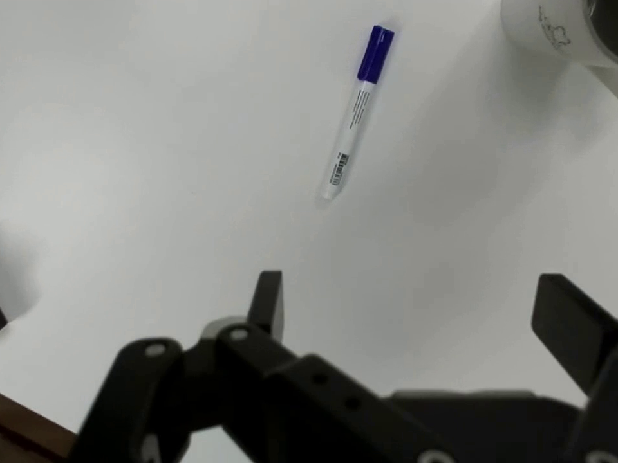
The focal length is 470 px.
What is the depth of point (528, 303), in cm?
42.9
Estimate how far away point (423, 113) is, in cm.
36.7
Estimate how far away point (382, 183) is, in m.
0.387
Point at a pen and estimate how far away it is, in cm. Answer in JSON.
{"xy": [382, 36], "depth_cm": 33.3}
